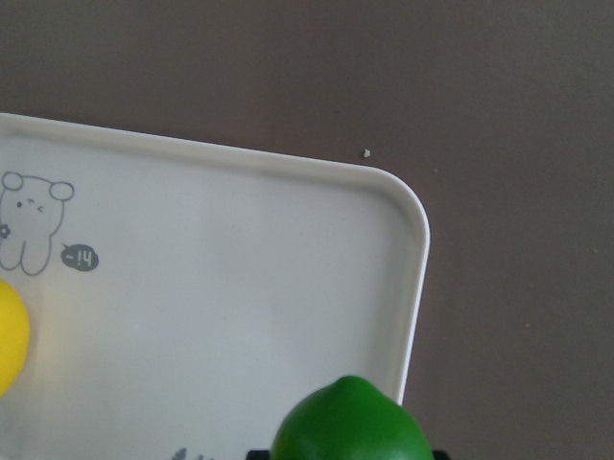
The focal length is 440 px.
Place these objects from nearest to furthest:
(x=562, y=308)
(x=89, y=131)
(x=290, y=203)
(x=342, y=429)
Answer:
(x=342, y=429) → (x=562, y=308) → (x=290, y=203) → (x=89, y=131)

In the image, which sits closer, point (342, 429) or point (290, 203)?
point (342, 429)

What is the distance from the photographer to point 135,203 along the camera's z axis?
267mm

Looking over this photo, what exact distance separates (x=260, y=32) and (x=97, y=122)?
0.118 meters

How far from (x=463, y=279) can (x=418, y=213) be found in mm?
39

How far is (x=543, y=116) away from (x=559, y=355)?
113 millimetres

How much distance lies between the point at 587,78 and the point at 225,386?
240mm

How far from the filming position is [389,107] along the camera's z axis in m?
0.233

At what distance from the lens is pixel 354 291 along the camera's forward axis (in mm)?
229

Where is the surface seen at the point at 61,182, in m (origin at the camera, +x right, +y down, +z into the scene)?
(-0.157, -0.029, 0.282)

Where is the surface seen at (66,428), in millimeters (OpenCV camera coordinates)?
(-145, 121, 266)

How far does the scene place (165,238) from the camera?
0.260 meters

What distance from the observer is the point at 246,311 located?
24.3 cm

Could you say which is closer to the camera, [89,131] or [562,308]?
[562,308]

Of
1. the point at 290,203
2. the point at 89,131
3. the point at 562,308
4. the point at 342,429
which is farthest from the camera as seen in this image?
the point at 89,131

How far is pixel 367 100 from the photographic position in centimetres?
23.6

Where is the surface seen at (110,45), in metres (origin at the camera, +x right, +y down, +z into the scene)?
(-0.126, -0.117, 0.283)

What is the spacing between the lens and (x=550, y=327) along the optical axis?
0.206 m

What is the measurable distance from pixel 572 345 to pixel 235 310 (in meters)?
0.167

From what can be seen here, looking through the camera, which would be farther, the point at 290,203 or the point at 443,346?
the point at 290,203

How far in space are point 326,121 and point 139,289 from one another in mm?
146

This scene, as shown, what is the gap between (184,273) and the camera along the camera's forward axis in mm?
254

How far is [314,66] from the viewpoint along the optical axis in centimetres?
24.6
